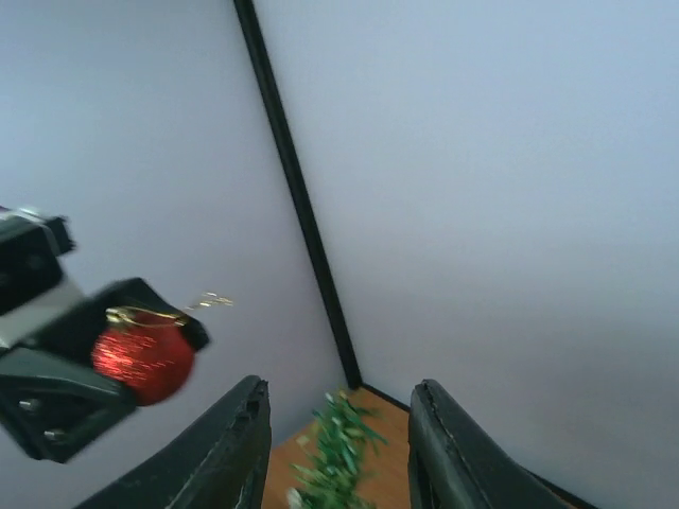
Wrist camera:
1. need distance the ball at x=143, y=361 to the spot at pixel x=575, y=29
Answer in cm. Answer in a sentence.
From the ball at x=143, y=361 to the spot at pixel x=575, y=29 it is 45.9 cm.
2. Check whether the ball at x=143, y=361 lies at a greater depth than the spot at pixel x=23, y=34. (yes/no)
No
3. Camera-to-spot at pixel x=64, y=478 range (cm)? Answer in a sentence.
From the viewpoint of this photo, the spot at pixel x=64, y=478 is 69.4 cm away.
